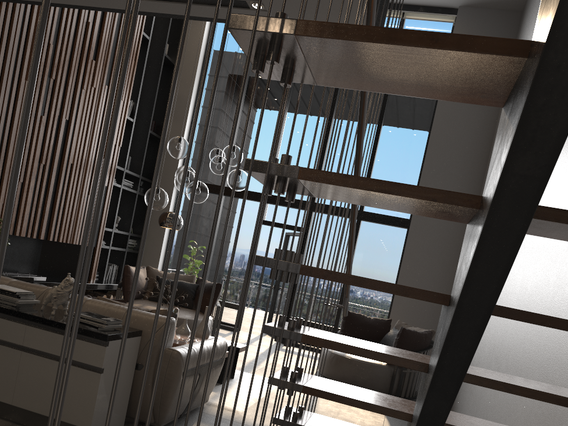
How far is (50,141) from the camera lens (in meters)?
6.73

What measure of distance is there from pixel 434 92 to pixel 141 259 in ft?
2.48

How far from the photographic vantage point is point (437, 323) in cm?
805

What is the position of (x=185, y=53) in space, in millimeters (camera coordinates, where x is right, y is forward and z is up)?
(-1782, 9841, 2846)

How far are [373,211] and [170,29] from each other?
16.4ft

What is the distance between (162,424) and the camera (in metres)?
3.39

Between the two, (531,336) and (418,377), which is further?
(418,377)

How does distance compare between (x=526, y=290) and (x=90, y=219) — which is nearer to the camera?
(x=90, y=219)

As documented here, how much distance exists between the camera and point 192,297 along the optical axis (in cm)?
748

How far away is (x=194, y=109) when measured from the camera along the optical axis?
9833 mm

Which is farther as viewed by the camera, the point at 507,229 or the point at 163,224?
the point at 163,224

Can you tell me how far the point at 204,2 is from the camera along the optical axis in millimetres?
3043

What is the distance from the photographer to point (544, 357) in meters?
2.55

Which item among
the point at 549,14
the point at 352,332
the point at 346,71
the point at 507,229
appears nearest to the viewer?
the point at 549,14

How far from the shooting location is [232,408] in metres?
4.23

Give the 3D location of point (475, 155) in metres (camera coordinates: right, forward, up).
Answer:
(3.03, 8.33, 0.89)

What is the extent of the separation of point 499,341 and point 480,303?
3084 millimetres

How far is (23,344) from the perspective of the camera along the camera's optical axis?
308cm

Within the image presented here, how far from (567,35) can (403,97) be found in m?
8.61

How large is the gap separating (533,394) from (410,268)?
6.97 meters

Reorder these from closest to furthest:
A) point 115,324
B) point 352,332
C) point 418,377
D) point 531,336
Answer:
1. point 531,336
2. point 115,324
3. point 418,377
4. point 352,332

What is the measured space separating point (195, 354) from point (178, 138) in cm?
276

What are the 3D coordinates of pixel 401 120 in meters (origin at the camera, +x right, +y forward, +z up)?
(1.98, 8.98, 1.54)
